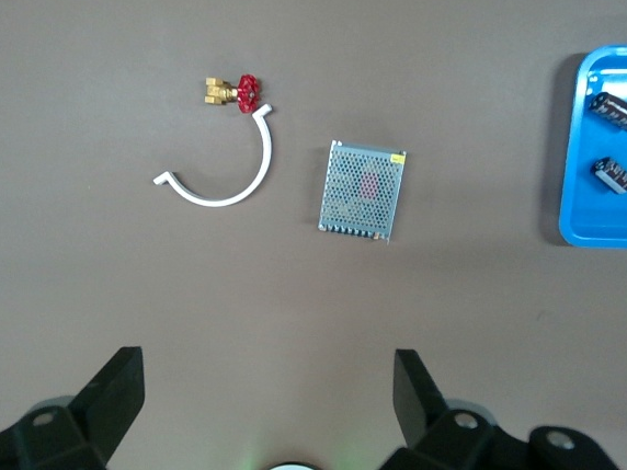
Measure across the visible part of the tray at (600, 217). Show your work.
Actual size ≈ 25.9 cm
Opposite edges: (600, 48), (600, 247)
Size in pixels = 247 − 48 = 199 px
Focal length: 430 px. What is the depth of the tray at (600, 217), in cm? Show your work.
Depth = focal length × actual size ÷ size in pixels = 430 × 25.9 ÷ 199 = 56.0 cm
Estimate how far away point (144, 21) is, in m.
0.59
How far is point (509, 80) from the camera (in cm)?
57.5
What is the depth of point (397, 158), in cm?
56.4
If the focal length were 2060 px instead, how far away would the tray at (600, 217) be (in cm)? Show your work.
Depth = focal length × actual size ÷ size in pixels = 2060 × 25.9 ÷ 199 = 268.1 cm
